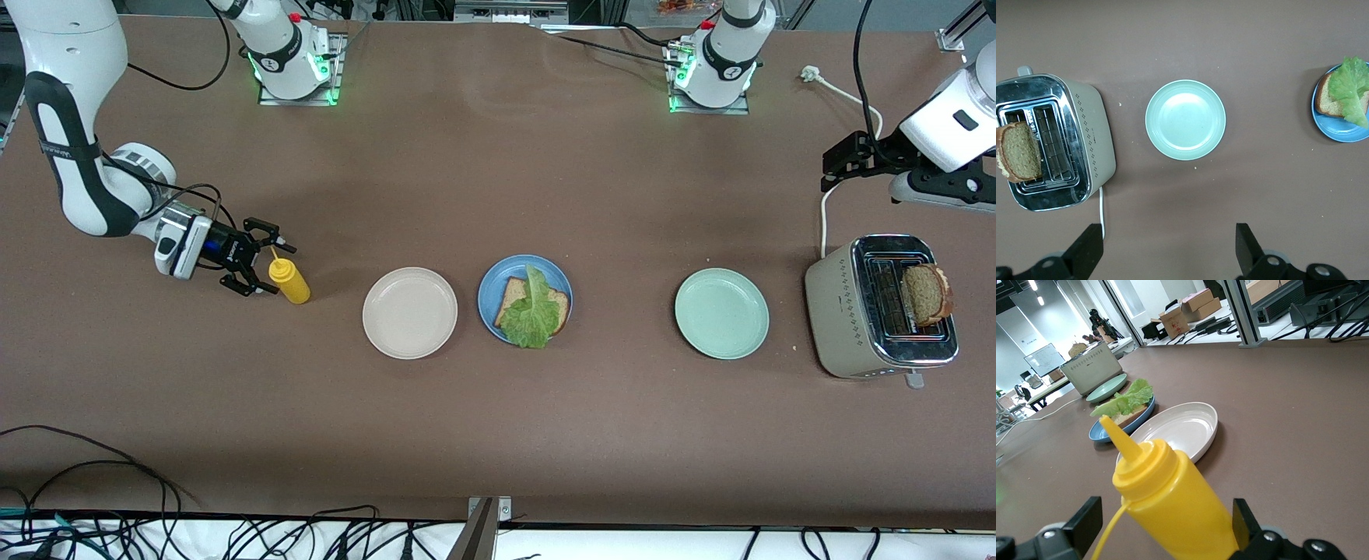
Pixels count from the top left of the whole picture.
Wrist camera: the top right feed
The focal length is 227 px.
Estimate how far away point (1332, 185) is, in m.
0.607
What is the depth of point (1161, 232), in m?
0.627
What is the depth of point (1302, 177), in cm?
60.4
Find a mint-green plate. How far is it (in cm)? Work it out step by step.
Position in the image: (1185, 119)
Opposite edges: (1145, 120), (1226, 120)
Span in the image = 1226 − 1145 = 81 px
Real span ≈ 20.0 cm
Distance from the camera = focal length × real span ÷ span in the image = 227 × 20.0 ÷ 81 = 56.0 cm
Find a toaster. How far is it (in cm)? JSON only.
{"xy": [1090, 140], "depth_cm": 44.1}
